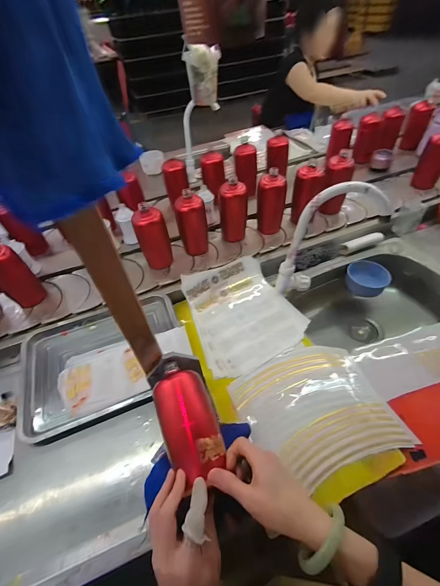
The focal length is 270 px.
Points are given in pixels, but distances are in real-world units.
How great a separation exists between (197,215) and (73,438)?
0.587m

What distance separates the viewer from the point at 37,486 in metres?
0.470

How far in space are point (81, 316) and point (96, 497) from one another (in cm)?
40.8

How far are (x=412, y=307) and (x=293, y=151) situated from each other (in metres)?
0.977

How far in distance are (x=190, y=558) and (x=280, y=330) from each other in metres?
0.424

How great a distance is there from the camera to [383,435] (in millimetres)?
455

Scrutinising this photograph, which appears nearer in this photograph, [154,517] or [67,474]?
[154,517]

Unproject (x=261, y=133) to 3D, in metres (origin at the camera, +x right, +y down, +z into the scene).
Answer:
(0.235, -0.911, 1.548)

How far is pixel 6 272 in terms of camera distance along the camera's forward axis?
2.186ft

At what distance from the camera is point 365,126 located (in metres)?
1.112

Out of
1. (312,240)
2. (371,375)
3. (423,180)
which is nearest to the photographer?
(371,375)

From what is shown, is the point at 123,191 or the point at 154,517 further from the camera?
the point at 123,191

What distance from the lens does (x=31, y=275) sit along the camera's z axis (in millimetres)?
725

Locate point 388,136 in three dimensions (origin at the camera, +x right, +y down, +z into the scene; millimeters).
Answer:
(706, -658, 1140)

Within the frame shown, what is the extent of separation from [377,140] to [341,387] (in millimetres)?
1120

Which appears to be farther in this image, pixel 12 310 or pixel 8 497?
pixel 12 310

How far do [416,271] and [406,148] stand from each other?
2.778 ft

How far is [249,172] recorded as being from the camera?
3.236 ft

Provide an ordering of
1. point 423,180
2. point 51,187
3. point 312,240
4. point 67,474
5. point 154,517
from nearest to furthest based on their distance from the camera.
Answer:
point 51,187, point 154,517, point 67,474, point 312,240, point 423,180

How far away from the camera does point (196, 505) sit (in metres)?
0.325

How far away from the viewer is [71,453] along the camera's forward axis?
0.488 metres

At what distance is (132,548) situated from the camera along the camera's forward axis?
1.296ft

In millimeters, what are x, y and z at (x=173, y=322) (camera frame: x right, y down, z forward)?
(-111, 70, 653)
